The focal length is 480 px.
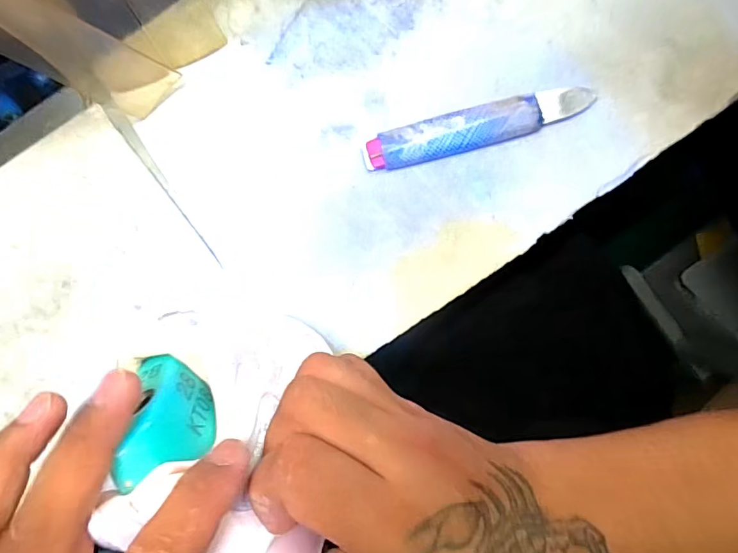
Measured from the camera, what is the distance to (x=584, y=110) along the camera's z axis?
1.128ft

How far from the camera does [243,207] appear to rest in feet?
1.166

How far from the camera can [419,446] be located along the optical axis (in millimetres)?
184

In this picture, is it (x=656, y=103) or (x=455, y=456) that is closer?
(x=455, y=456)

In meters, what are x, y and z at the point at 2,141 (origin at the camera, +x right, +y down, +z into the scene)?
(-0.282, -0.104, 0.370)

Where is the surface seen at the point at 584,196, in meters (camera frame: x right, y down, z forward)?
(0.155, -0.058, 0.346)

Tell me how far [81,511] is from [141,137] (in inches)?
10.99

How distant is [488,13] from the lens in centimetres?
34.4

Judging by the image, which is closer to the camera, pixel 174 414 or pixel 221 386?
pixel 174 414

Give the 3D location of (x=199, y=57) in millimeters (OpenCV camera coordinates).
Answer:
(-124, -160, 352)

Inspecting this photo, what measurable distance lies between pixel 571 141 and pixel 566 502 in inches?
9.71

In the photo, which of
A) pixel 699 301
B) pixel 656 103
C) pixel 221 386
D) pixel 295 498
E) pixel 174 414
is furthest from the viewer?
pixel 699 301

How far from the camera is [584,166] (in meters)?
0.346

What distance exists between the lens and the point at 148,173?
360mm

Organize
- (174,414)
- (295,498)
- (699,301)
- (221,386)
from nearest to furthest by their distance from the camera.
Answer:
1. (295,498)
2. (174,414)
3. (221,386)
4. (699,301)

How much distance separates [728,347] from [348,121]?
894 mm

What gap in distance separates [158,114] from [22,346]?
203 millimetres

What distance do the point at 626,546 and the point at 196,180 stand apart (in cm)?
33.8

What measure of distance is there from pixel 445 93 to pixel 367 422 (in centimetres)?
25.2

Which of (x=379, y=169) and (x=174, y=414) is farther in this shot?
(x=379, y=169)

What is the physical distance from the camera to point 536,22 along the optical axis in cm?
34.2

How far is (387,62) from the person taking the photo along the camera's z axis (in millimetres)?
351

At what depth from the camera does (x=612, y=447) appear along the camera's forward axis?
0.763 ft
